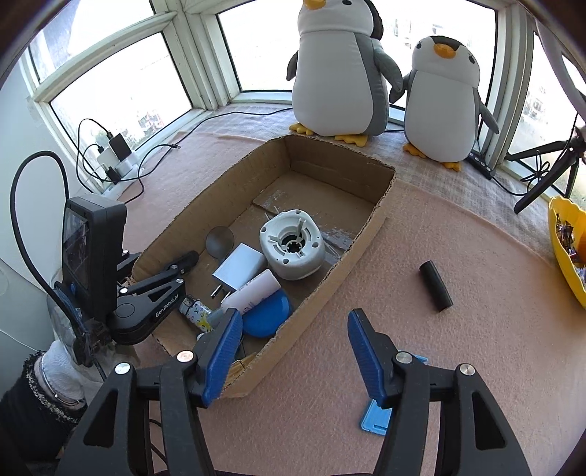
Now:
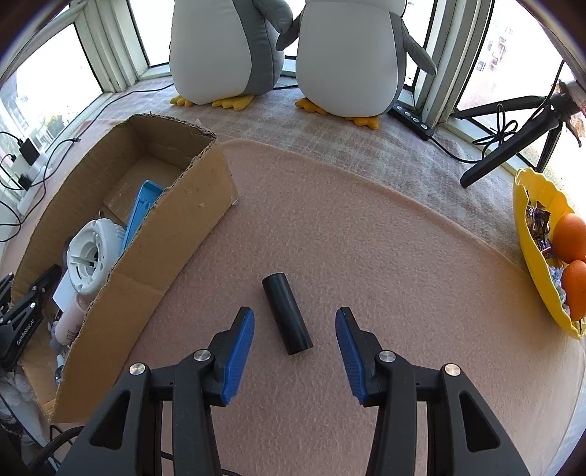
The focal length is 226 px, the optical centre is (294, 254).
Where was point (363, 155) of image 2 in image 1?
[456, 191]
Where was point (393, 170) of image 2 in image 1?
[474, 202]
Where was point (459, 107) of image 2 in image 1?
[509, 152]
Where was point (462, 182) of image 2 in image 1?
[515, 210]
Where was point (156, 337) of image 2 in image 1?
[338, 309]
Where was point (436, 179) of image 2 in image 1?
[499, 208]
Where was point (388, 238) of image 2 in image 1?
[479, 245]
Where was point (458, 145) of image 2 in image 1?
[510, 182]
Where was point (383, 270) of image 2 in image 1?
[479, 264]
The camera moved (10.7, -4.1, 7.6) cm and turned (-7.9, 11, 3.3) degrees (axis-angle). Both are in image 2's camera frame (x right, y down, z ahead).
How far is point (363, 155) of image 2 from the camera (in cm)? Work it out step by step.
In image 1: (456, 191)
Lens distortion: too large to triangulate
Estimated depth: about 20.6 cm
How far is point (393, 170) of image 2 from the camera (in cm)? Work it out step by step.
In image 1: (474, 202)
Lens distortion: too large to triangulate
Estimated depth: about 19.9 cm
